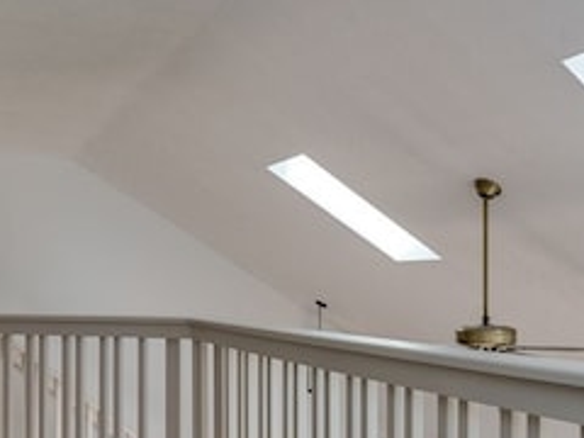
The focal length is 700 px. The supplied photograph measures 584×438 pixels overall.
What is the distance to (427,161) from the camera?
3345 millimetres

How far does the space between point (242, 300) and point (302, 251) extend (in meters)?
1.23

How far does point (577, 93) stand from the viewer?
249cm

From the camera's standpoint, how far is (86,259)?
587 cm

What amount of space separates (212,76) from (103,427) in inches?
70.3

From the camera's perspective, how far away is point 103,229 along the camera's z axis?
5939mm

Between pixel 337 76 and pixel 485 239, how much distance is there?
3.51 feet

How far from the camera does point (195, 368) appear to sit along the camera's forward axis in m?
3.09

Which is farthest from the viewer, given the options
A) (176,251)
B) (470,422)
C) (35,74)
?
(176,251)

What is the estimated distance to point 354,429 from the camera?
1960 millimetres

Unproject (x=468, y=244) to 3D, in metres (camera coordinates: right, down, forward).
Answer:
(0.99, 0.15, 3.86)

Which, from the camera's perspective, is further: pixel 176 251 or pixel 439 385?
pixel 176 251

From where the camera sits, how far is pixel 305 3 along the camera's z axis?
2752mm

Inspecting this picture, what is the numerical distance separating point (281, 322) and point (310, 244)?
149cm

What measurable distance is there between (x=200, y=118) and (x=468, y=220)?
161cm

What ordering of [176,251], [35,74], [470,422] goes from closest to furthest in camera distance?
[470,422], [35,74], [176,251]

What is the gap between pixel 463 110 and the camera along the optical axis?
289cm

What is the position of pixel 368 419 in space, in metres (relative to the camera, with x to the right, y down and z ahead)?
(0.22, 0.56, 1.89)

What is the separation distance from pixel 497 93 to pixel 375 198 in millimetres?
1333

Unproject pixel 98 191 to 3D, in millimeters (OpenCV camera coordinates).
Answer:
(-1576, -204, 5927)

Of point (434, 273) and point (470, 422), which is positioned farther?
point (434, 273)

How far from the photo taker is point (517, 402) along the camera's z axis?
4.54 ft

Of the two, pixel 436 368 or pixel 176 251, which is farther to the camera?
pixel 176 251
